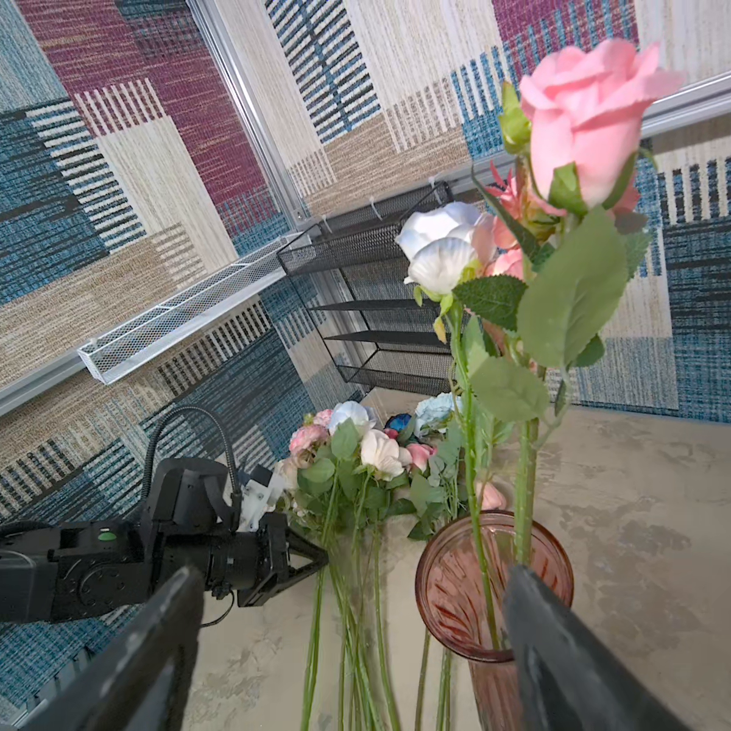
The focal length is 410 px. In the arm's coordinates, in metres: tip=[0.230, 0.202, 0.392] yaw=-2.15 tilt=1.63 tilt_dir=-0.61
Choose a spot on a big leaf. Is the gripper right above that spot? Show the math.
Big leaf: pixel (569, 303)
Where the gripper would land: below the picture
Offset right in the picture ≈ 0.109 m
Offset up in the picture ≈ 0.131 m
Picture right, in the arm's axes = (cos(yaw), sin(yaw)) = (cos(-2.15), sin(-2.15)) = (-0.547, -0.837)
Picture up, in the arm's axes = (-sin(yaw), cos(yaw)) = (0.837, -0.547)
Move = offset right × picture right + offset up × picture up = 0.109 × (-0.547, -0.837) + 0.131 × (0.837, -0.547) = (0.050, -0.163) m
New position = tip + move = (0.230, 0.202) + (0.050, -0.163) = (0.280, 0.039) m
Length of the move = √(0.050² + (-0.163)²) = 0.170 m
Lined up (within 0.02 m)? 0.170 ≥ 0.02, so no
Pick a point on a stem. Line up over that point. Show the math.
Stem: pixel (390, 702)
Where the gripper would land: below the picture
Offset right in the picture ≈ -0.117 m
Offset up in the picture ≈ 0.202 m
Picture right, in the arm's axes = (cos(yaw), sin(yaw)) = (cos(-2.15), sin(-2.15)) = (-0.547, -0.837)
Picture up, in the arm's axes = (-sin(yaw), cos(yaw)) = (0.837, -0.547)
Move = offset right × picture right + offset up × picture up = -0.117 × (-0.547, -0.837) + 0.202 × (0.837, -0.547) = (0.233, -0.013) m
New position = tip + move = (0.230, 0.202) + (0.233, -0.013) = (0.463, 0.189) m
Length of the move = √(0.233² + (-0.013)²) = 0.233 m
Already lined up (within 0.02 m)? 0.233 ≥ 0.02, so no
